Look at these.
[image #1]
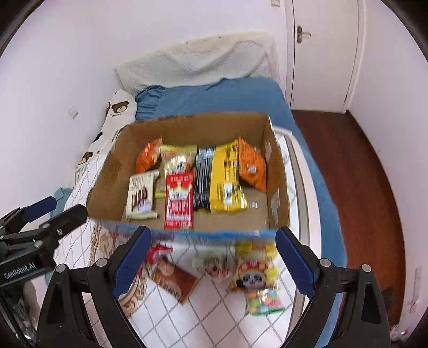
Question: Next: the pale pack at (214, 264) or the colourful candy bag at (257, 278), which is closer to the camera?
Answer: the colourful candy bag

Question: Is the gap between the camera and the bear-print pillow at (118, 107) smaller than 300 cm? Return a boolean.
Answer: true

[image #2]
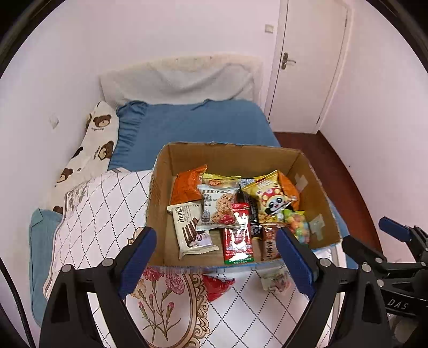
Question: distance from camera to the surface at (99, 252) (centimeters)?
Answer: 28.0 cm

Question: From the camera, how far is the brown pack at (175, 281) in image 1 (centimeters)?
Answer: 28.2 cm

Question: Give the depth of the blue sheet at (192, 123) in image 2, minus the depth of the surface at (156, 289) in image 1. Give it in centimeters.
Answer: 98.5 cm

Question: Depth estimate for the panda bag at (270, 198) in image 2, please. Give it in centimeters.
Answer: 30.4 cm

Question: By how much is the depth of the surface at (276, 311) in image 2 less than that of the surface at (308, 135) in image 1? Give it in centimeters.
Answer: 132.9 cm

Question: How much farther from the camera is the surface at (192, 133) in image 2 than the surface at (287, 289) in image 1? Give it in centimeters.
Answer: 93.8 cm

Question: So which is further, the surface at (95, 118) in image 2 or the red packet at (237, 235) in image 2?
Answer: the surface at (95, 118) in image 2

